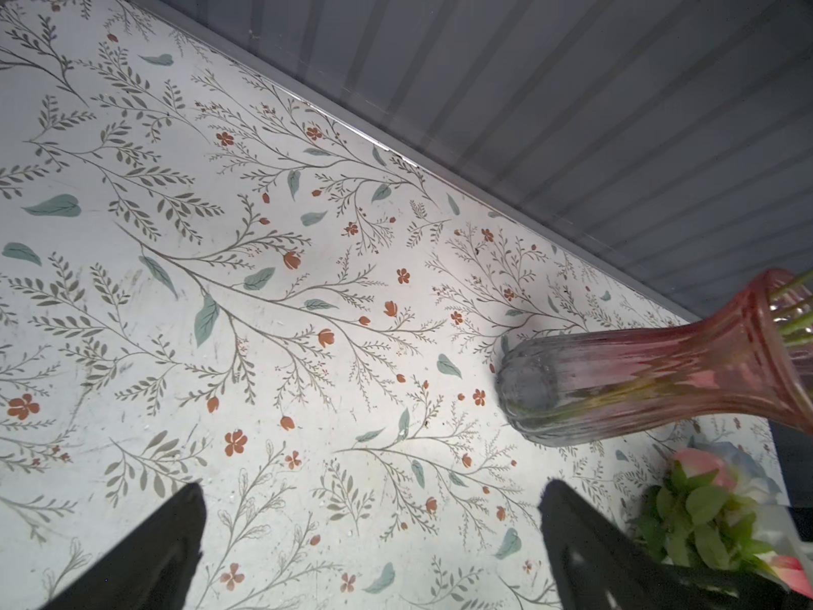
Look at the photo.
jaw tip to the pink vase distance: 26.2 cm
